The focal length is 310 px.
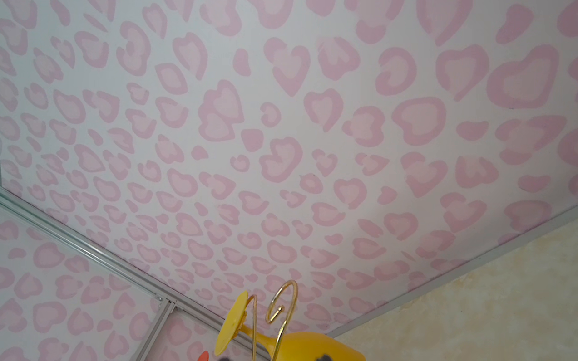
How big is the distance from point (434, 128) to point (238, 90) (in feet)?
0.996

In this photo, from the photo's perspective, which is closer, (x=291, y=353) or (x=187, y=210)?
(x=291, y=353)

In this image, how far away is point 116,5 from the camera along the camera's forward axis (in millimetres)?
475

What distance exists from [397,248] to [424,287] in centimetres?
9.6

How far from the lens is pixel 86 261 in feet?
2.716

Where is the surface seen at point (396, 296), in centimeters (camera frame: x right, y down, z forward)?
(23.5, 24.3, 67.8)

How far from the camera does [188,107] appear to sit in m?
0.544

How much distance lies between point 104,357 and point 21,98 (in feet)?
1.986

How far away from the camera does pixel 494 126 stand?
441 millimetres

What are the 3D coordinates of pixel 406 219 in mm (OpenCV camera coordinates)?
(208, 67, 559)

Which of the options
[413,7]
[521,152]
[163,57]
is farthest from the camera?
[163,57]

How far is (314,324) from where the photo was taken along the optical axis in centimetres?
81.8

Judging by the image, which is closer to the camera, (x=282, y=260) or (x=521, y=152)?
(x=521, y=152)

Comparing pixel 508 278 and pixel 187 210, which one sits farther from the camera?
pixel 187 210

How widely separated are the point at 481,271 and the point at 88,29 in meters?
0.758

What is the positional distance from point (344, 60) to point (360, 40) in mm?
30

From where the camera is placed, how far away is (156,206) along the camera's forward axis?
711 millimetres

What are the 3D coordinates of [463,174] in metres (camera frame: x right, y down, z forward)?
(0.265, -0.007, 0.488)

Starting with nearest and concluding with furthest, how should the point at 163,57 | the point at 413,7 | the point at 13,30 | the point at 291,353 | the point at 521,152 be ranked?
the point at 291,353 < the point at 413,7 < the point at 521,152 < the point at 163,57 < the point at 13,30

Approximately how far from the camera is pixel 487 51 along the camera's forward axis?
39.6cm

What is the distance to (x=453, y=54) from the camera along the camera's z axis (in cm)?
40.6

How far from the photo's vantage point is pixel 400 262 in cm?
61.8

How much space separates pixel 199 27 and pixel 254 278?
549 mm
